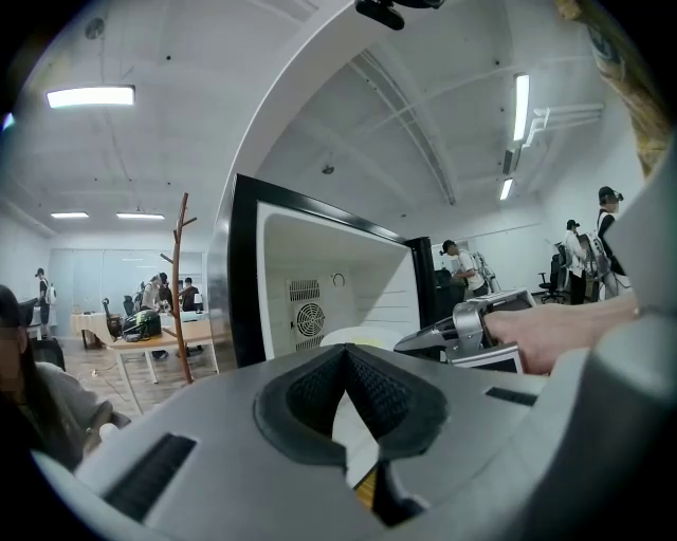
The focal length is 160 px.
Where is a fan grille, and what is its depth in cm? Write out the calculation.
Pixel: (311, 316)
Endpoints: (310, 303), (310, 336)
Apparent size = 336 − 303 = 33 px
Actual size ≈ 7.9 cm
Distance from the camera = focal length × actual size / apparent size = 160 × 7.9 / 33 = 38.3 cm
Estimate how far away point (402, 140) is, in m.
2.086
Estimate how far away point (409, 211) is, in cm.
468.9
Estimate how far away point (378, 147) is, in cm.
225.7
